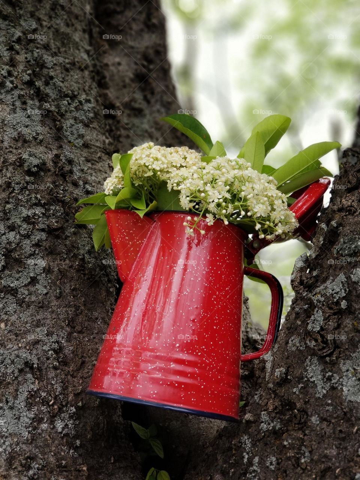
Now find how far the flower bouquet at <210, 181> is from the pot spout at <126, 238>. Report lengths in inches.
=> approx 3.9 inches
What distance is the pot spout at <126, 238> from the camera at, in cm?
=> It's about 57.8 centimetres away.
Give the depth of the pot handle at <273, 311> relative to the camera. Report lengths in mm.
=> Looks like 573 millimetres.
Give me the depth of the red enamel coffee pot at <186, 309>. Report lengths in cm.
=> Roughly 52.9 centimetres from the viewpoint.
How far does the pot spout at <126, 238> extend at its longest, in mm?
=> I'd guess 67 millimetres.
